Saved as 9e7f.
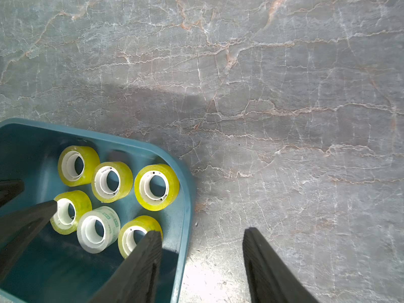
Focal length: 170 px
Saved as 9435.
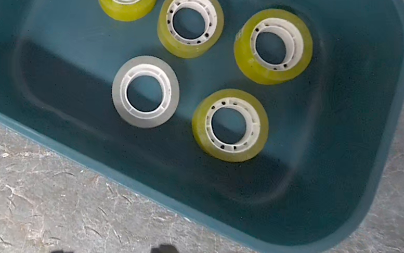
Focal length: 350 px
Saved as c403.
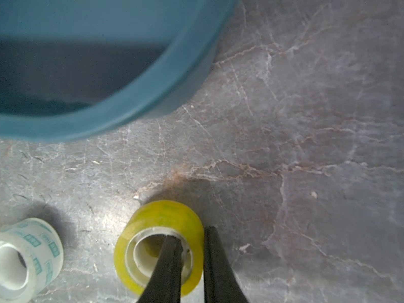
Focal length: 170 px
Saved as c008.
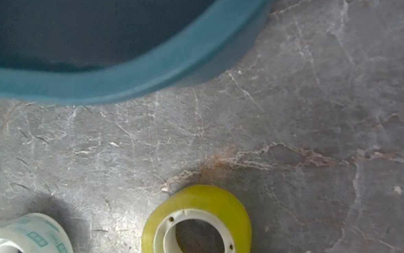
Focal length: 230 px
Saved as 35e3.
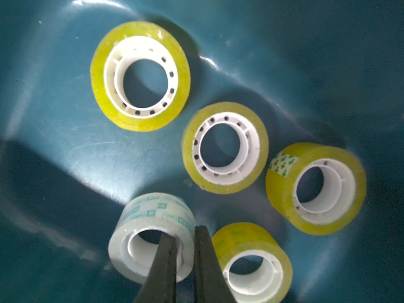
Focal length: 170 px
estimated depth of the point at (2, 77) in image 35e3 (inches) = 3.0
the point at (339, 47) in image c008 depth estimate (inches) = 3.8
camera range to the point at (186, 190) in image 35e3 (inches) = 4.2
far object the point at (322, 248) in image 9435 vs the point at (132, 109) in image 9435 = point at (132, 109) in image 9435
